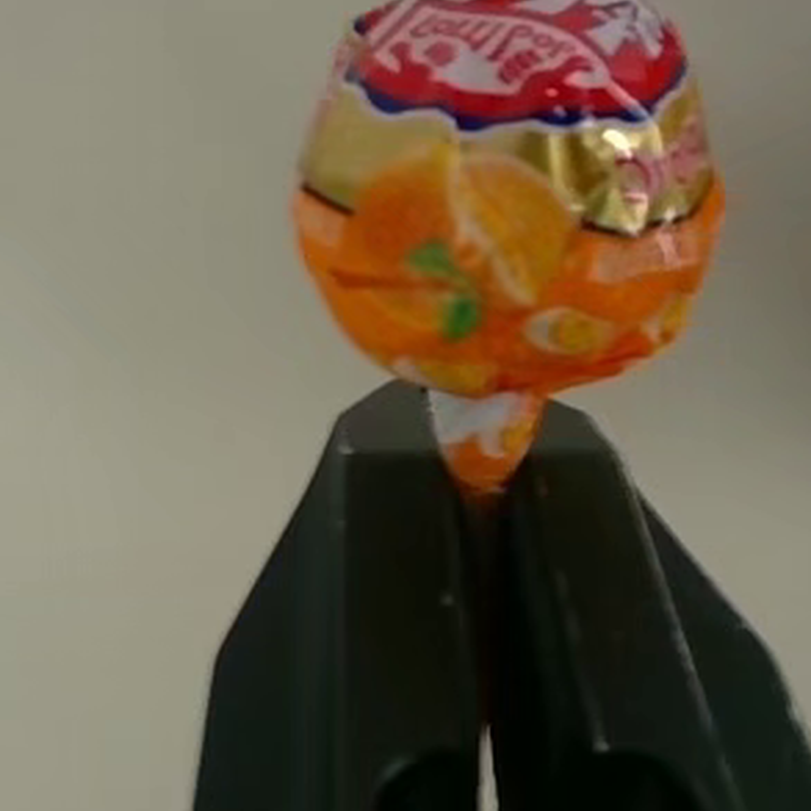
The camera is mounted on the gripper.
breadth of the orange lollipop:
0.032 metres
